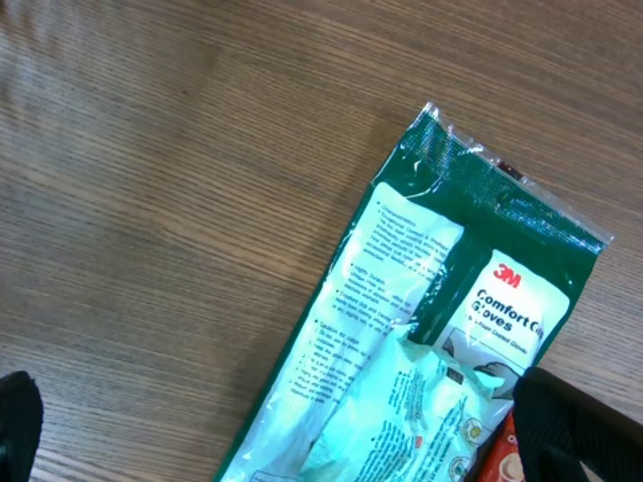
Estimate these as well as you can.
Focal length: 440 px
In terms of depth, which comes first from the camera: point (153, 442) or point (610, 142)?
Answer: point (153, 442)
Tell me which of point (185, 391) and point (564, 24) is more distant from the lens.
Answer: point (564, 24)
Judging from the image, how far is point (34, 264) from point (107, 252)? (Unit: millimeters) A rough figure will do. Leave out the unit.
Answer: 36
